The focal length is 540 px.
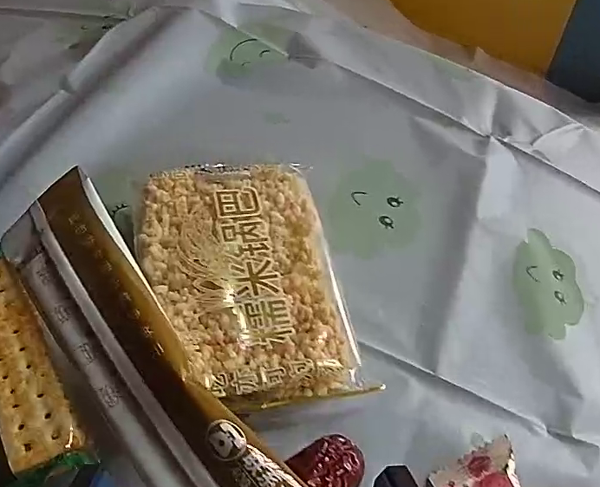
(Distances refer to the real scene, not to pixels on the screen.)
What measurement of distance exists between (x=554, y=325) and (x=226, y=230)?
0.503 ft

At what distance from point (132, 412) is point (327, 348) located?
2.74 inches

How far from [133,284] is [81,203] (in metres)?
0.04

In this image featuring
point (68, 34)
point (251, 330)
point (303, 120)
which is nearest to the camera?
point (251, 330)

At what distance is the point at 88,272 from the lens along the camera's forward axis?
0.17 metres

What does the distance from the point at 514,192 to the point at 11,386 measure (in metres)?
0.26

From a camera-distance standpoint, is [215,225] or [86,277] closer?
[86,277]

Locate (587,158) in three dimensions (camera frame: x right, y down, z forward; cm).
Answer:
(18.9, -6.2, 31.2)

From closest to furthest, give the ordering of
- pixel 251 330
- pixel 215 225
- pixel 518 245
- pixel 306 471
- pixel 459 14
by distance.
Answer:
pixel 306 471 → pixel 251 330 → pixel 215 225 → pixel 518 245 → pixel 459 14

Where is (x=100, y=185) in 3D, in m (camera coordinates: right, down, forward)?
(-0.091, -0.029, 0.234)

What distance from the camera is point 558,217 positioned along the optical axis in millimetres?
271

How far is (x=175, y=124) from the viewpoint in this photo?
0.875 feet

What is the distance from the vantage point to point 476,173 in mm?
279

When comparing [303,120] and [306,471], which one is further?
[303,120]

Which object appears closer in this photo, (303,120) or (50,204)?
(50,204)

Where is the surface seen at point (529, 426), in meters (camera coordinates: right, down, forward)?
(0.094, 0.070, 0.192)

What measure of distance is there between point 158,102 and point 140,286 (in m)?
0.14

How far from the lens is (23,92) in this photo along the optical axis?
10.97 inches

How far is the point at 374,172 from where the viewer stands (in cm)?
26.6

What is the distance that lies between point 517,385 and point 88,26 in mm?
345

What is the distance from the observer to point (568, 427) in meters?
0.19

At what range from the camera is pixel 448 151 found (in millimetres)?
286

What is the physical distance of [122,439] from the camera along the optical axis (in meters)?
0.14
